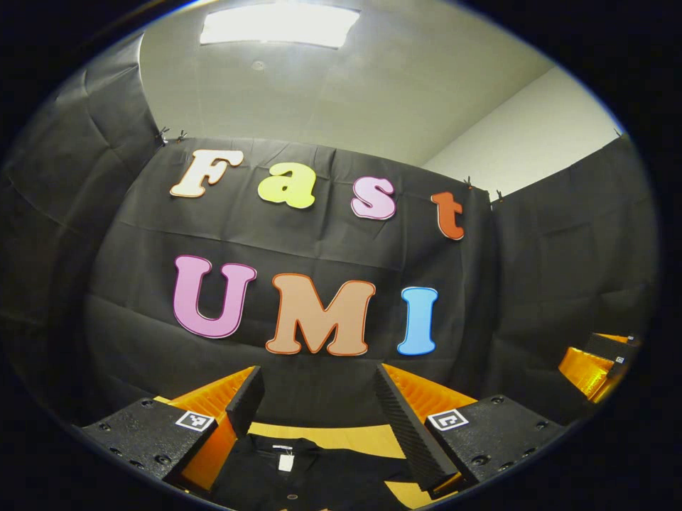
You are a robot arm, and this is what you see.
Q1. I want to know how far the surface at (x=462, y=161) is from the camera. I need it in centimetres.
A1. 158.8 centimetres.

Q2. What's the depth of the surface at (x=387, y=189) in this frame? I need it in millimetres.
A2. 887 millimetres.

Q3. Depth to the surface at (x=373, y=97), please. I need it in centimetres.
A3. 148.9 centimetres.

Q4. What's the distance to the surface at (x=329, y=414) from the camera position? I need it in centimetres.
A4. 55.4 centimetres.

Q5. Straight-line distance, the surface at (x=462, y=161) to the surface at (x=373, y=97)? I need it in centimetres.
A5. 98.7 centimetres.

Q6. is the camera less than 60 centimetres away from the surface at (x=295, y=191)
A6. No.

